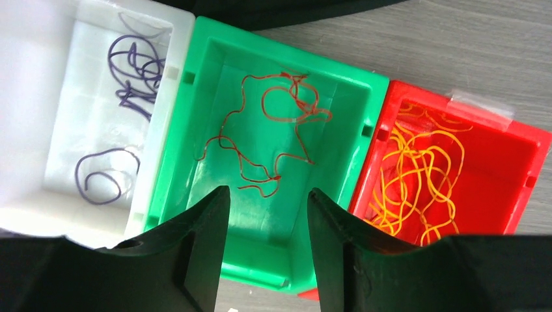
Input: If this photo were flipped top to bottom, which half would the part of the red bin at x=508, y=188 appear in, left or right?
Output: Right
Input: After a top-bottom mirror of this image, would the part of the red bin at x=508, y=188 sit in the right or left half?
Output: Right
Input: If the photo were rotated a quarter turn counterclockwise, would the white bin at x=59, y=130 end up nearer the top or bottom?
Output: Bottom
